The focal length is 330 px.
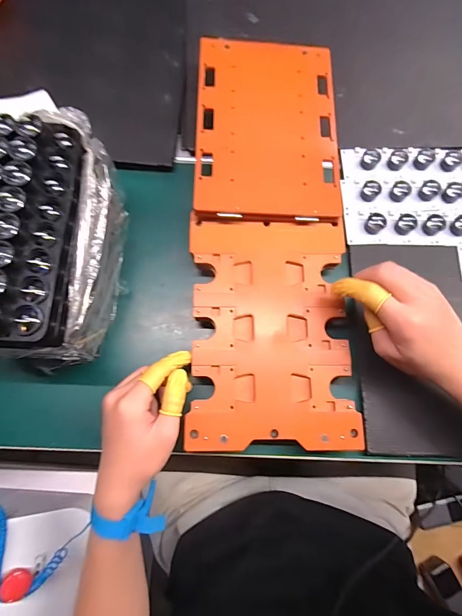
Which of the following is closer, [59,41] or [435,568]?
[59,41]

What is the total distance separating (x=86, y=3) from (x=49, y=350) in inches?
18.82

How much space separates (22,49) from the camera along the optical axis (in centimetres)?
44.1

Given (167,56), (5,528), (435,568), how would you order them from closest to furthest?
(5,528), (167,56), (435,568)

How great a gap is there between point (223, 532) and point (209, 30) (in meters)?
0.67

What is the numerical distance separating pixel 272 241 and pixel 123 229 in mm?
160

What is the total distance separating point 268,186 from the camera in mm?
363

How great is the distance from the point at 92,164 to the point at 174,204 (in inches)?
4.50

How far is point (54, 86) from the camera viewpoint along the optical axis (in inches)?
16.80

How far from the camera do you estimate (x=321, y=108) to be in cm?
39.2

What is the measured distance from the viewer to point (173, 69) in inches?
17.42

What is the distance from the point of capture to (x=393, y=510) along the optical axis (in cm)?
47.6

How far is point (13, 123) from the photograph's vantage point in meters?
0.28

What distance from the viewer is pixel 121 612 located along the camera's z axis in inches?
12.53

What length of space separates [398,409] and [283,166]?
0.971 feet

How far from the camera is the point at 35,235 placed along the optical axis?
27.2 centimetres

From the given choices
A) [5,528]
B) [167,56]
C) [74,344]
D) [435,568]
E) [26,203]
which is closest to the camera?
[26,203]

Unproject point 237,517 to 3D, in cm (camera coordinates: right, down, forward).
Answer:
(0.8, 27.2, 43.2)

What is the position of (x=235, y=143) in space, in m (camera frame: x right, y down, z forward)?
(0.005, -0.184, 0.372)

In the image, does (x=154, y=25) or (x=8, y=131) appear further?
(x=154, y=25)

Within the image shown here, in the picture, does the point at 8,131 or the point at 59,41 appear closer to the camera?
the point at 8,131

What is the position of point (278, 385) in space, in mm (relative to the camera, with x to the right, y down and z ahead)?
(47, 76, 329)

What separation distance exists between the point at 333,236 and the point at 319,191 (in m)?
0.05
